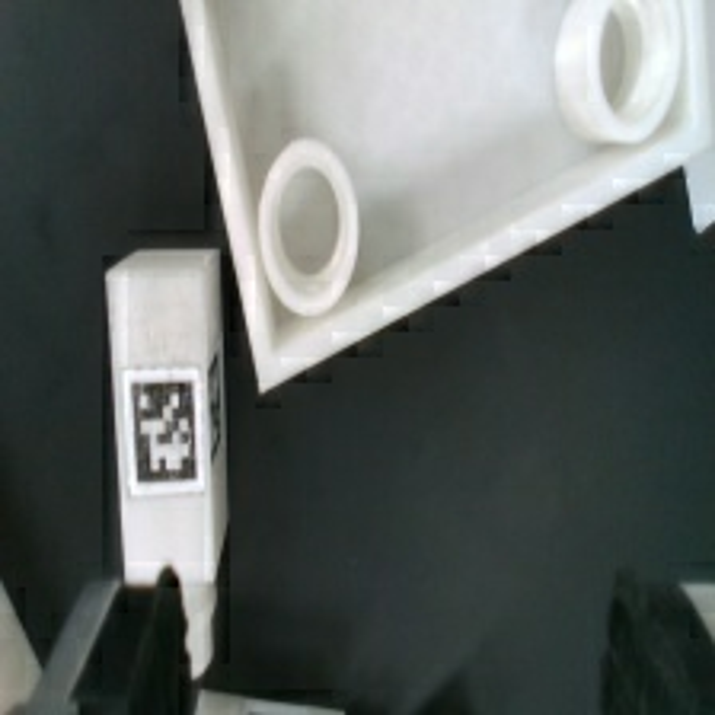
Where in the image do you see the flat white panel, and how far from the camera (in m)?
[448, 193], 0.195 m

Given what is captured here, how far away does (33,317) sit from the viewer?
18.7 centimetres

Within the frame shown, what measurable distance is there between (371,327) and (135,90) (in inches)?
3.83

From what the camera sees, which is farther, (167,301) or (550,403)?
(550,403)

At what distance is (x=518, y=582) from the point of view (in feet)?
0.730

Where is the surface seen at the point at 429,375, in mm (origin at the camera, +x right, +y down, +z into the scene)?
(27, 5, 206)

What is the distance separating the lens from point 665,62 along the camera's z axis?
0.173 metres

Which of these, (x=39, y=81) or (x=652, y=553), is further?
(x=652, y=553)

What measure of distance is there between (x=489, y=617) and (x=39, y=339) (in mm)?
193

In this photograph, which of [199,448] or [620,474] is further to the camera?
[620,474]

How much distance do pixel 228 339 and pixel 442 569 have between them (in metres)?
0.105

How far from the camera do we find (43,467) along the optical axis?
19.5cm

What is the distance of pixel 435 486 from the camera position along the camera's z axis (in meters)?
0.213

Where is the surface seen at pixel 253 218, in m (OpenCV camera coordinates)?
(-0.037, -0.026, 0.172)

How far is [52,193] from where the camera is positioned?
0.182m

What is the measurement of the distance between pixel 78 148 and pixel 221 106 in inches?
2.50

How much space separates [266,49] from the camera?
0.182 meters

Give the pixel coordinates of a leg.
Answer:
(167, 416)

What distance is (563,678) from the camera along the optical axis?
9.11 inches
